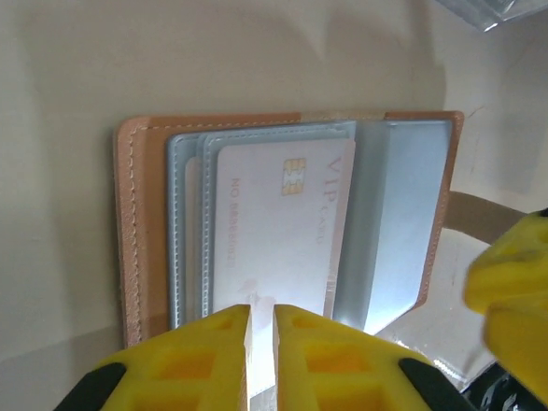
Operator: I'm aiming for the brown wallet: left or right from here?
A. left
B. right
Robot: A
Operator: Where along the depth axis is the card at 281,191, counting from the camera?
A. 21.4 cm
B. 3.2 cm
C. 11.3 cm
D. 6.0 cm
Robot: C
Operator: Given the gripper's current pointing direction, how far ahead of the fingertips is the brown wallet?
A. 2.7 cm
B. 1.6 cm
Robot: B
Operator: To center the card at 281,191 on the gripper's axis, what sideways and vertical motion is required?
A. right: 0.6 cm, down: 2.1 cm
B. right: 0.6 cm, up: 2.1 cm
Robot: B
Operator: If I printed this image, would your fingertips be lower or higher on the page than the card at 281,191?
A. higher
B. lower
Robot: B
